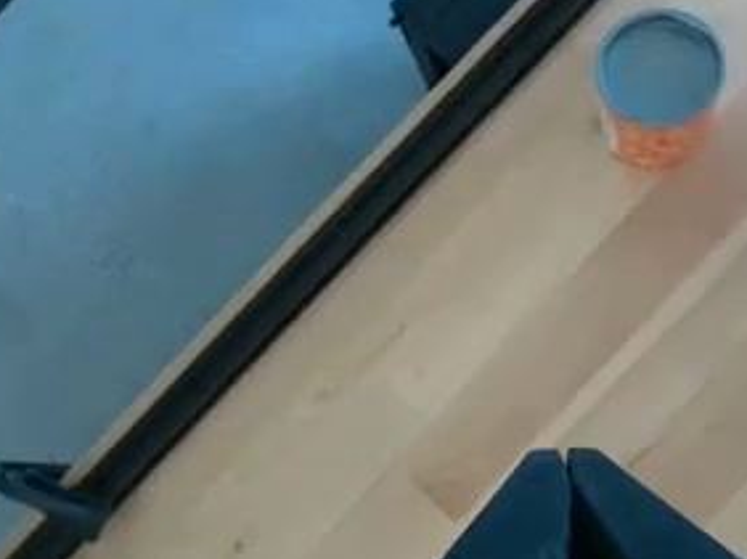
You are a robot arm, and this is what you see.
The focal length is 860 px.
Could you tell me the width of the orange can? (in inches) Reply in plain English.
The width of the orange can is 2.4 inches.
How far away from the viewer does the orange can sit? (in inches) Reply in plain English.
The z-distance from the camera to the orange can is 17.0 inches.
